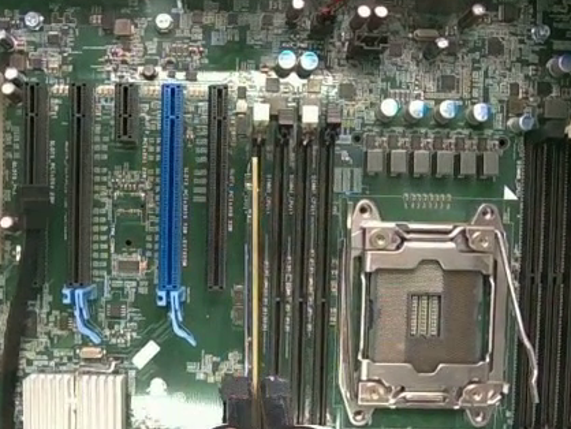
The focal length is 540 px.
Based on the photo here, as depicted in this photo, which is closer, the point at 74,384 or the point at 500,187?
the point at 74,384

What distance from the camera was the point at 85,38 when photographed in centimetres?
23.6

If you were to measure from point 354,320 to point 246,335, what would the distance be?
4.9cm

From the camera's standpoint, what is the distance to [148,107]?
239 mm

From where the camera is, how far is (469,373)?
0.250 meters

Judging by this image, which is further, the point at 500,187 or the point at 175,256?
the point at 500,187

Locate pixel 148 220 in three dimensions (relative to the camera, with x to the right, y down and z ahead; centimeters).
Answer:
(-6.2, 0.3, 23.8)

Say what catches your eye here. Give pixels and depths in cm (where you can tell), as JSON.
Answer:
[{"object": "ram", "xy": [253, 268]}, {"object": "empty processor socket", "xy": [424, 310], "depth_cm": 25.1}]

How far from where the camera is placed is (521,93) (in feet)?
0.848

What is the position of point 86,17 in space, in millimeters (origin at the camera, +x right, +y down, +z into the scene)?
(-89, -89, 236)

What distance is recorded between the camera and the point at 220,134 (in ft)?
0.776

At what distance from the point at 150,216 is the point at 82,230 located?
0.101 feet

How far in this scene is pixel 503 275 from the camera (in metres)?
0.256

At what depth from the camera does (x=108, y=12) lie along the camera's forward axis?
237mm

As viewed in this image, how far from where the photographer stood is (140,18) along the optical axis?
0.239 meters

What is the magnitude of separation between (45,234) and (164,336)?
7.1cm

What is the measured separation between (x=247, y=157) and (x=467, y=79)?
4.18 inches
